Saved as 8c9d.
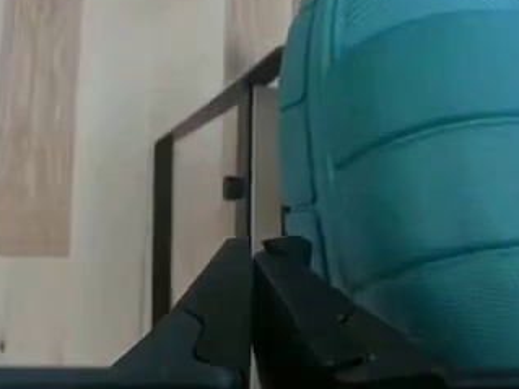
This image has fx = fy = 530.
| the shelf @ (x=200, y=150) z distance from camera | 0.318 m. |
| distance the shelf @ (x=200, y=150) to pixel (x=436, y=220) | 0.220 m. |
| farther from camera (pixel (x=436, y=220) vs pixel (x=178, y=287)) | Pixel (x=178, y=287). |
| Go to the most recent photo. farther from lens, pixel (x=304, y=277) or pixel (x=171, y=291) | Pixel (x=171, y=291). |
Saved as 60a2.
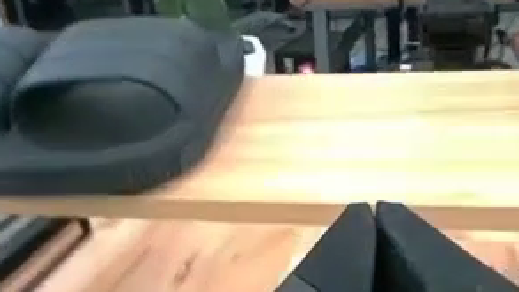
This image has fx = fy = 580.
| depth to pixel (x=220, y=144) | 0.308 m. |
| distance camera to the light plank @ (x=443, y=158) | 0.260 m. |
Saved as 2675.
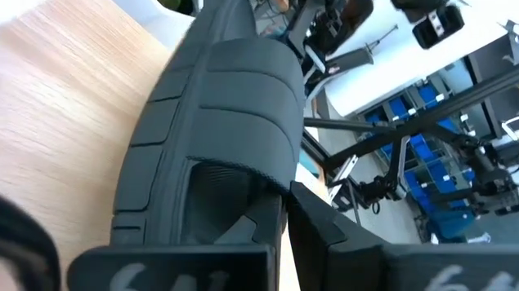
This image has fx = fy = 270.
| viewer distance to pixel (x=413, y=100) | 5.072 m. |
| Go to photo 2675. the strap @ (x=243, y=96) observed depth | 0.114 m. |
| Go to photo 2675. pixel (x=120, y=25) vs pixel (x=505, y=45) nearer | Pixel (x=120, y=25). |
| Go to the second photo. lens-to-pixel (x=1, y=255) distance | 0.498 m. |
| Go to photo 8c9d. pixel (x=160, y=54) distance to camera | 0.316 m. |
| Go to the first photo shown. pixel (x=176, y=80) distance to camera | 0.318 m. |
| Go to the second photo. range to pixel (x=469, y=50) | 0.701 m. |
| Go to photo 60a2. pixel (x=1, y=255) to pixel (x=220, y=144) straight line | 0.284 m. |
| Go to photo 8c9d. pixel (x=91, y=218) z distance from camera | 0.300 m. |
